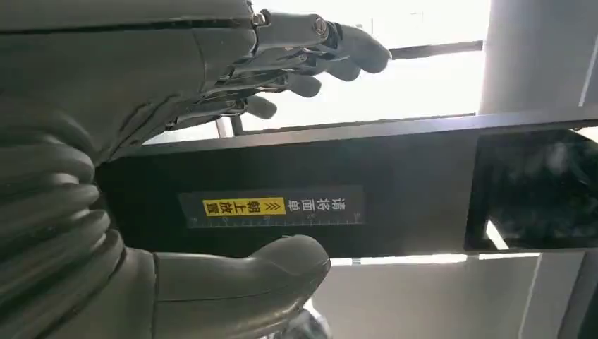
> How far off is the surface at (350, 158) from the black scanner post near (395, 191)?
2.2 inches
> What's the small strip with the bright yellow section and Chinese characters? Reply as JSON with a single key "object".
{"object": "instruction label"}
> distance from camera to the black scanner post near (395, 191)?
11.4 inches
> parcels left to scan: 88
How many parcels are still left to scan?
There are 88 parcels left to scan.
> Depth to the surface at (509, 198), please.
11.0 inches
> From the camera, how far is the surface at (364, 144)?
10.7 inches
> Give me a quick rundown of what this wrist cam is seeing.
A grey robotic hand comes in from the left, with its fingers at the top and thumb at the bottom. Behind it, a long black panel with a printed sticker and a glossy dark section at the right end runs across the view. The background is pale with bright, washed-out light.
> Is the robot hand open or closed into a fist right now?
The hand is open, with the thumb held apart from the fingers.
